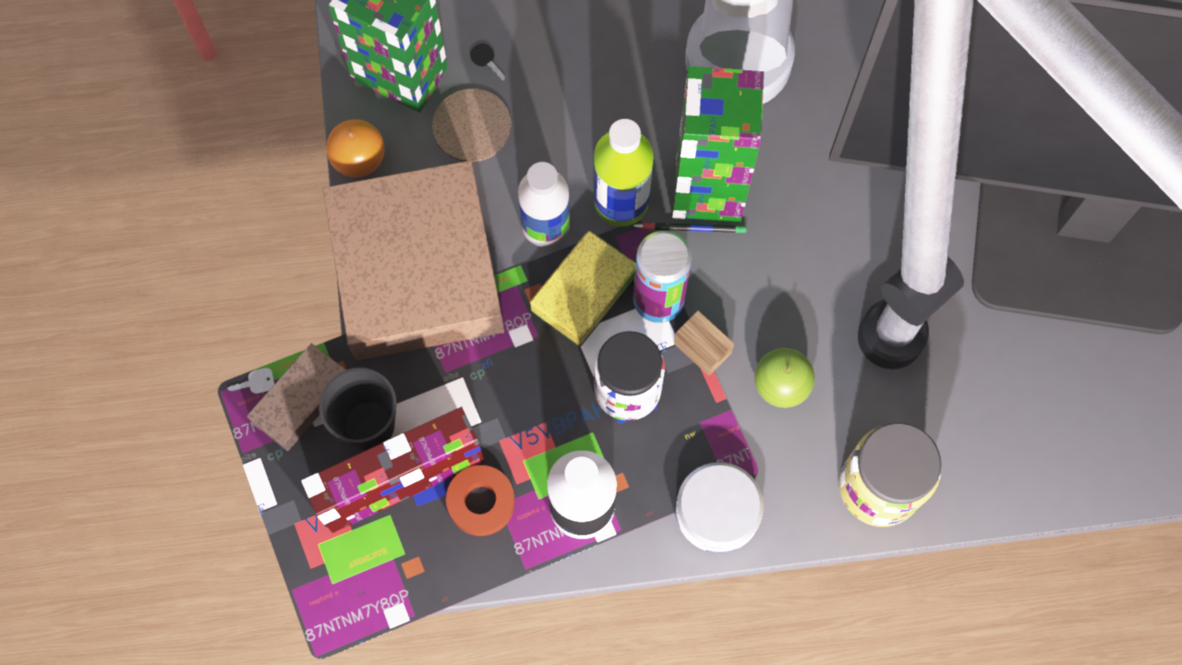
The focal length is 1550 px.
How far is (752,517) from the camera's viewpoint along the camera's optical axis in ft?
4.96

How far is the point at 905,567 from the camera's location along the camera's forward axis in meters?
2.37

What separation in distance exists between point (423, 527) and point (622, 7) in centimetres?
61.9

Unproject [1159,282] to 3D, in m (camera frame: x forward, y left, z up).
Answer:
(1.616, -0.594, 0.053)

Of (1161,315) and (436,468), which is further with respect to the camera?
(1161,315)

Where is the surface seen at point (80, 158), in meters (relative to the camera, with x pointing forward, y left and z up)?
(2.575, 0.849, 0.290)

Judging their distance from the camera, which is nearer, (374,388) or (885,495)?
(885,495)

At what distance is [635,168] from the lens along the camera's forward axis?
1.52 m

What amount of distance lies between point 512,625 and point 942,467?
95.9 centimetres

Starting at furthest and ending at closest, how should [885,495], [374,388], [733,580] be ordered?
[733,580] > [374,388] > [885,495]

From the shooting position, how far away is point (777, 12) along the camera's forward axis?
61.31 inches

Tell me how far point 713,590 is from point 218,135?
3.640 feet

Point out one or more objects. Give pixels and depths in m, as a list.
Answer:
- sponge [584, 288]: 1.588 m
- block [703, 343]: 1.569 m

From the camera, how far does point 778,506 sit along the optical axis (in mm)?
1553

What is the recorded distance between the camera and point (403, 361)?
5.241 feet

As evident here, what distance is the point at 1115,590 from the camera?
2.36m

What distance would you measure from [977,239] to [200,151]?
1.43m

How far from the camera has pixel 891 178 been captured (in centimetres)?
166.2
